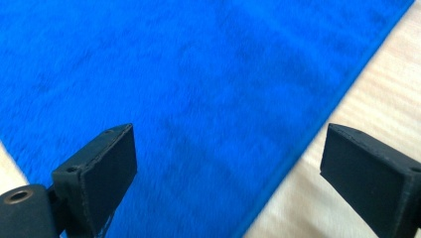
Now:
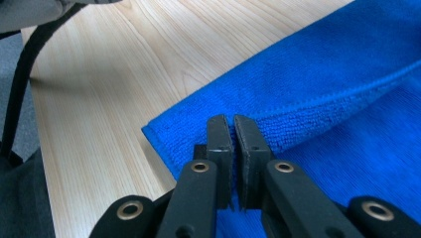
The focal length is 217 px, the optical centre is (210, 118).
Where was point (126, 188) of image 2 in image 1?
out of view
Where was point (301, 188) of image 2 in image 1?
on the gripper
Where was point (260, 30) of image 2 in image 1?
out of view
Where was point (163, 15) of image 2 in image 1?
out of view
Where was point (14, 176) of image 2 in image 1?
out of view
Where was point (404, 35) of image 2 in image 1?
out of view
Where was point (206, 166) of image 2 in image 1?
on the gripper
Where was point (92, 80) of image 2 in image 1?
out of view
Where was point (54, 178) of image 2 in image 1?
out of view
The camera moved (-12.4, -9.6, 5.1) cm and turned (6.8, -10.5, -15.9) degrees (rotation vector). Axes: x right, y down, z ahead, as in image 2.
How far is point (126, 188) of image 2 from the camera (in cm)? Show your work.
Match in image 1: out of view, so can't triangulate
Depth by eye ≈ 14.3 cm
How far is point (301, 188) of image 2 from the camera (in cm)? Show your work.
Match in image 1: it moves with the camera, so can't triangulate
Depth by eye ≈ 5.9 cm
